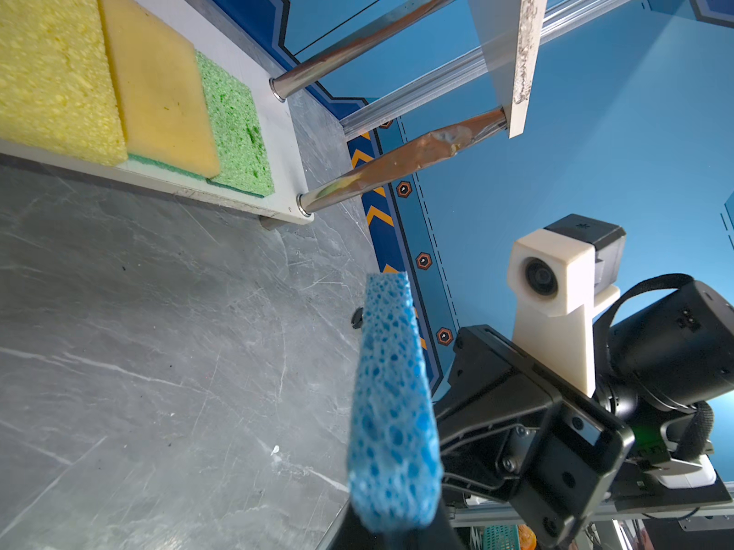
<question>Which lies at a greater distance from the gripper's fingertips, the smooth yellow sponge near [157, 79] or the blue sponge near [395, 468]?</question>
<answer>The smooth yellow sponge</answer>
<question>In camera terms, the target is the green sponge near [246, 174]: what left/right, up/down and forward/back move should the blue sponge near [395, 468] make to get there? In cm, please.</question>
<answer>Left: 14.3 centimetres, then up: 12.0 centimetres, then forward: 23.8 centimetres</answer>
